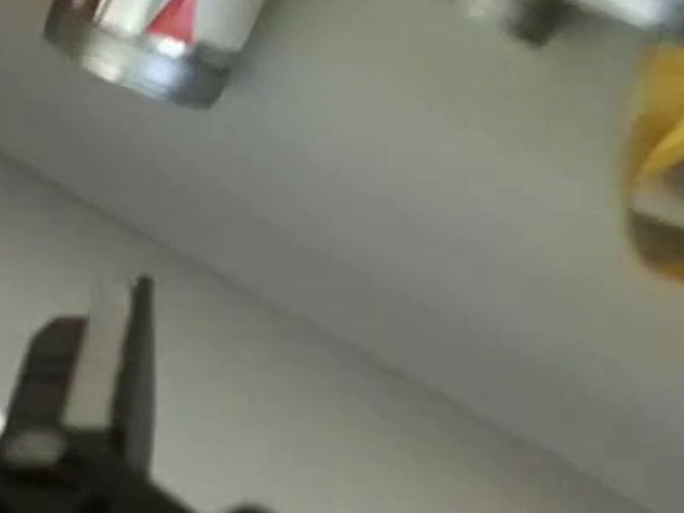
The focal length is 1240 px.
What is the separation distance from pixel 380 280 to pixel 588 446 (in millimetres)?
104

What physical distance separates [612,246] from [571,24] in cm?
8.5

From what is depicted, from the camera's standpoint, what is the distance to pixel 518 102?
1.562ft

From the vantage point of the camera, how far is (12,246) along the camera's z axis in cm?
47.1

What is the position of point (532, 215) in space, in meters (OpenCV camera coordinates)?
(0.073, -0.016, 0.486)

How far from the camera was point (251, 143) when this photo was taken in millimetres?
522

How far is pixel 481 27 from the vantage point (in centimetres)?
47.3

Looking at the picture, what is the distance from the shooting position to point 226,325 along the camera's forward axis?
0.488 metres

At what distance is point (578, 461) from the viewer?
1.642 feet

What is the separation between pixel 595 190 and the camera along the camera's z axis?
0.475m

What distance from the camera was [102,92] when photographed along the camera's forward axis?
0.540 m

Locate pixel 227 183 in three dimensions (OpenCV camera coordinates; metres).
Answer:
(-0.050, -0.032, 0.531)

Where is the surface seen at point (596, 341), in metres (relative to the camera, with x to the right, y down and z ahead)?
(0.097, 0.032, 0.488)

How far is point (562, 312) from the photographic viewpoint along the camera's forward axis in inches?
19.30

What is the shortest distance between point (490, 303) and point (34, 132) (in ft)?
0.725
